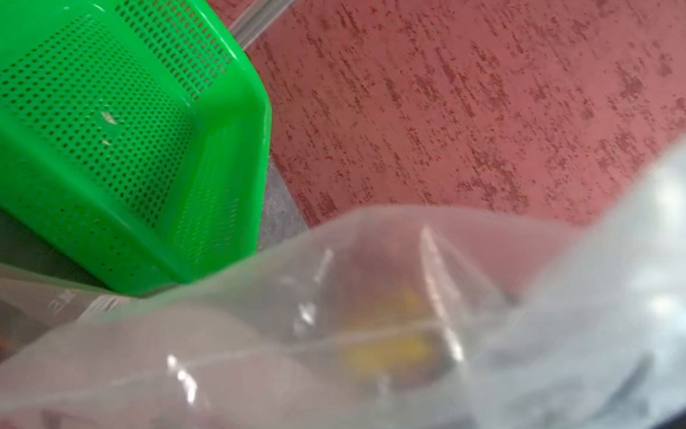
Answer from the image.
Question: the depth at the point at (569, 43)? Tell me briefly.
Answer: Roughly 26 inches from the viewpoint.

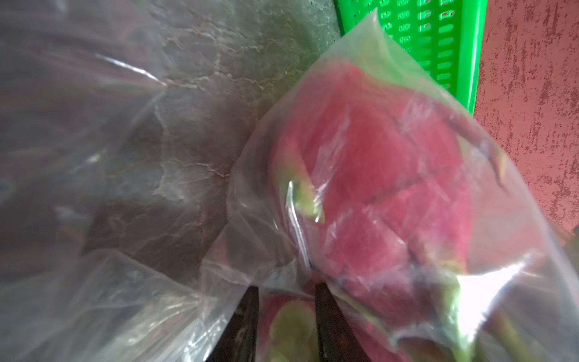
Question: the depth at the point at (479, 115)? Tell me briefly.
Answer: Roughly 21 inches from the viewpoint.

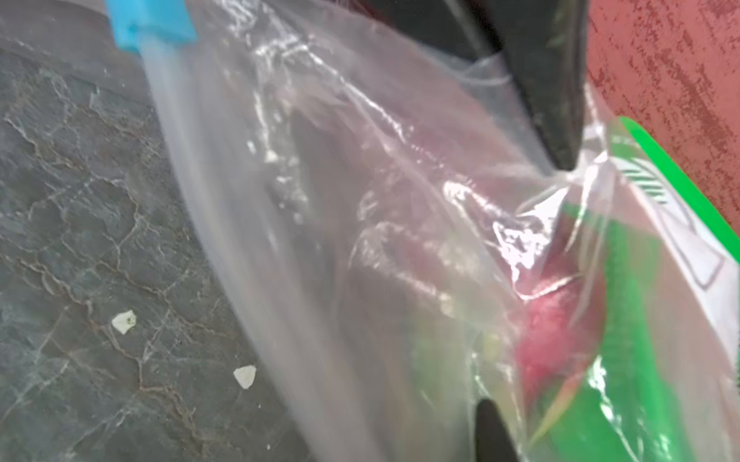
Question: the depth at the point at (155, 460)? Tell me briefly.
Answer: Roughly 7 inches from the viewpoint.

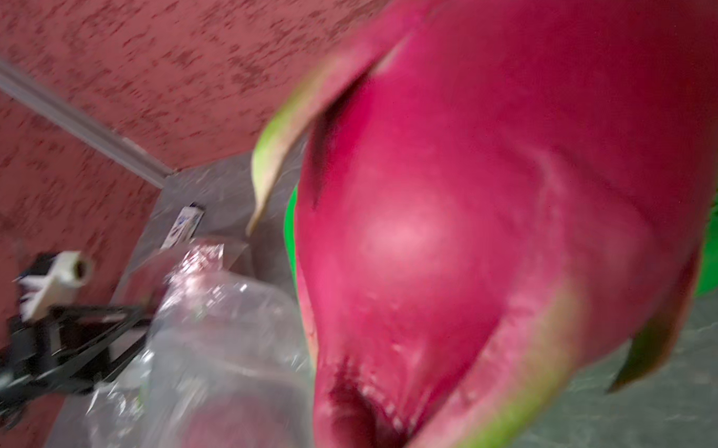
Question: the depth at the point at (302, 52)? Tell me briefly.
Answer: Roughly 19 inches from the viewpoint.

